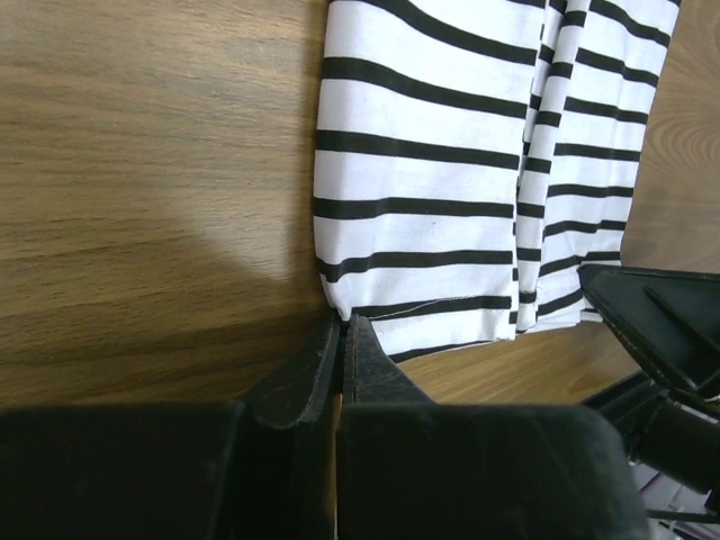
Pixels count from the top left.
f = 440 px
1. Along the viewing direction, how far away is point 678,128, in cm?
28.3 cm
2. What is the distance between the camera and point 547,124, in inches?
6.9 in
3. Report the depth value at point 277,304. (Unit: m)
0.136 m
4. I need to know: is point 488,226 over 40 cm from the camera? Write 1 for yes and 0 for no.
0
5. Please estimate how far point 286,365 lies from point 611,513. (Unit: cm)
7.7 cm
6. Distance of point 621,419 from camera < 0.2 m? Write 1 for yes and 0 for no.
0
